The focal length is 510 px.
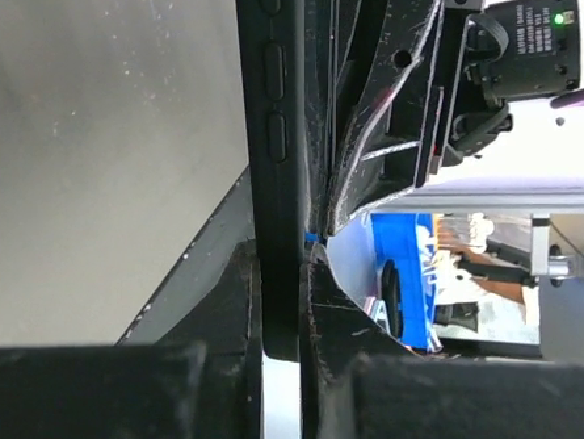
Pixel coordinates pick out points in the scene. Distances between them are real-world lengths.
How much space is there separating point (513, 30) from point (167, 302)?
0.277 metres

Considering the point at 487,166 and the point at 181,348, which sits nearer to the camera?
the point at 181,348

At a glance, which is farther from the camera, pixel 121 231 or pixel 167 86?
pixel 167 86

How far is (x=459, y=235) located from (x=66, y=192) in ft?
4.324

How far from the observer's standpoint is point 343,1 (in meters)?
0.223

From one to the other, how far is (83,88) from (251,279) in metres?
0.213

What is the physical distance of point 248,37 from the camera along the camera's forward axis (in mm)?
90

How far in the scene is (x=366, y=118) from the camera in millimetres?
206

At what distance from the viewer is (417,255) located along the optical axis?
0.976m

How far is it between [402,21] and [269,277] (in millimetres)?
150

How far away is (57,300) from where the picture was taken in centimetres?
26.3

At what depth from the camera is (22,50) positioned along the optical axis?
23.8cm

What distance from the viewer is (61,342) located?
10.52 inches

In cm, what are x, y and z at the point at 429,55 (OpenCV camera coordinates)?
(6.2, -7.3, 22.6)

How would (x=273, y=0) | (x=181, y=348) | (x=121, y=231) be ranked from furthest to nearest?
(x=121, y=231), (x=273, y=0), (x=181, y=348)

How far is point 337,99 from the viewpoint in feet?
0.692

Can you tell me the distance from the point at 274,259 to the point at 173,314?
0.848 ft

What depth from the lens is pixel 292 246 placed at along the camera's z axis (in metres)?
0.117

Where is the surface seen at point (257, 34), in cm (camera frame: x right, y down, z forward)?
(-0.6, -3.3, 9.0)

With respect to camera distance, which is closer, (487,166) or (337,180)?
(337,180)

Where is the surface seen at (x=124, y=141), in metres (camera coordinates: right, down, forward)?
(-0.103, -0.048, 0.309)

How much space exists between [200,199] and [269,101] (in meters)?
0.308

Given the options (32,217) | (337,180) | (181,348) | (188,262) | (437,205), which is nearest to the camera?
(181,348)
